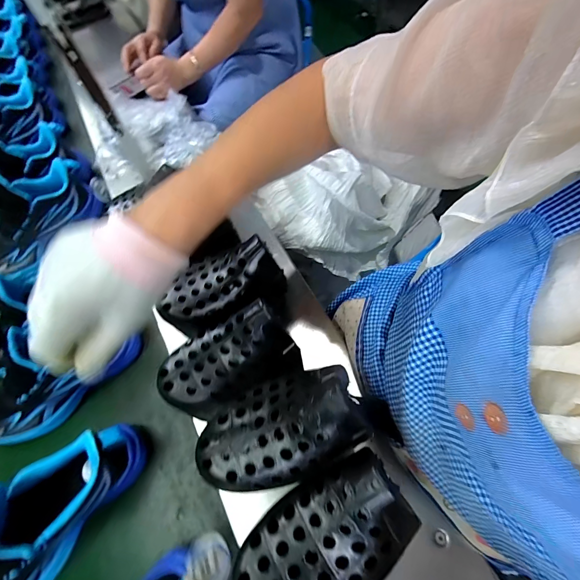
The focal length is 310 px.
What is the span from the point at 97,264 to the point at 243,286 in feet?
0.584

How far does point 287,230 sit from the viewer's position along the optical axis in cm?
66.9

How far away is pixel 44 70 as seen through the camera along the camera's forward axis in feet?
2.771

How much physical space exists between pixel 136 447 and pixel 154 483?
0.210 feet

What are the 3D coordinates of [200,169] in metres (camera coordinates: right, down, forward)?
(-0.064, -0.087, 0.223)

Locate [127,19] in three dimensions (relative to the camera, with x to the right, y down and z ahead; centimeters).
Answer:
(-58.7, -97.5, 111.3)

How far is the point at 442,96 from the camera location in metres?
0.196

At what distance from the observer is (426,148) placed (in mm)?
240

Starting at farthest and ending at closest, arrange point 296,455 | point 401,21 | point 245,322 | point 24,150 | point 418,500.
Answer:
point 401,21 > point 24,150 > point 418,500 > point 245,322 > point 296,455

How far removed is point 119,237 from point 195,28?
3.148 ft

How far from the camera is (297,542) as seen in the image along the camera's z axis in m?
0.227

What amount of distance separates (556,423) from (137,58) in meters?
1.069

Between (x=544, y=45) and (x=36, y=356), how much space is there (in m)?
0.325

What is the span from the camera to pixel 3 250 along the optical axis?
53.7 cm

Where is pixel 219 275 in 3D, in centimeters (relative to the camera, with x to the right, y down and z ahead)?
(-8.2, -1.7, 36.1)

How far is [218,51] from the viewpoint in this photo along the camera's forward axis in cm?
77.1

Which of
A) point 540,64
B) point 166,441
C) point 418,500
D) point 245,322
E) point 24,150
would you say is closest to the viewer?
point 540,64

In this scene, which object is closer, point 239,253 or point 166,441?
point 239,253

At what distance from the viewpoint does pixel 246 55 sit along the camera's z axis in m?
0.801

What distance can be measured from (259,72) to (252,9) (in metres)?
0.128

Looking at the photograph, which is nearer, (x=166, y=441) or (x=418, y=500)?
(x=418, y=500)

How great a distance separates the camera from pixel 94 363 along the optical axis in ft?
0.738
